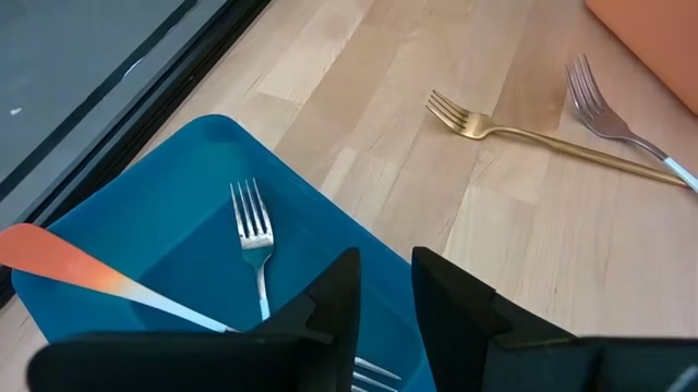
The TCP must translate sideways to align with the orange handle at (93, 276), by 14 centimetres to the left.
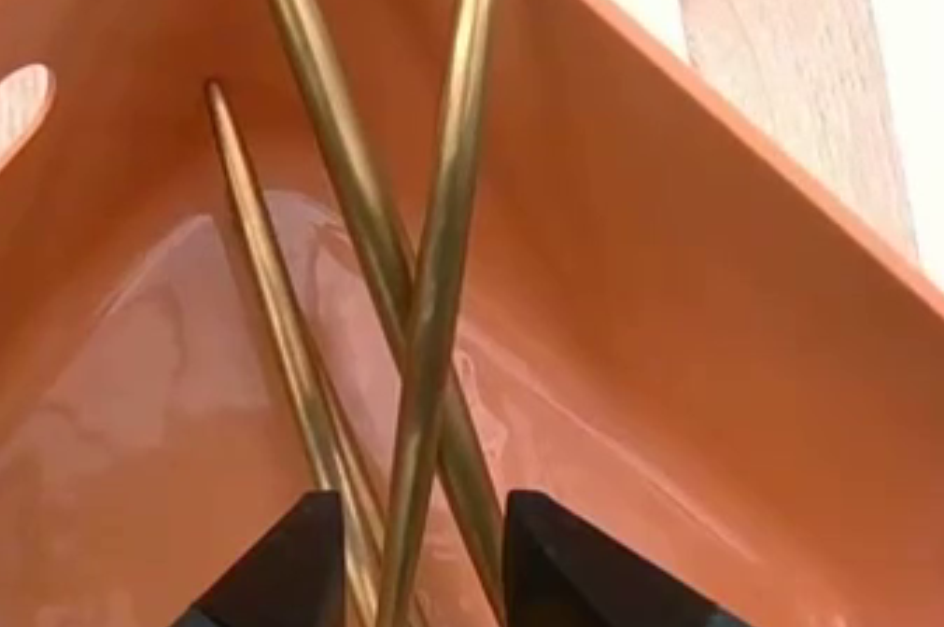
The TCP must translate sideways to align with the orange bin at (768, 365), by 6 centimetres to the right.
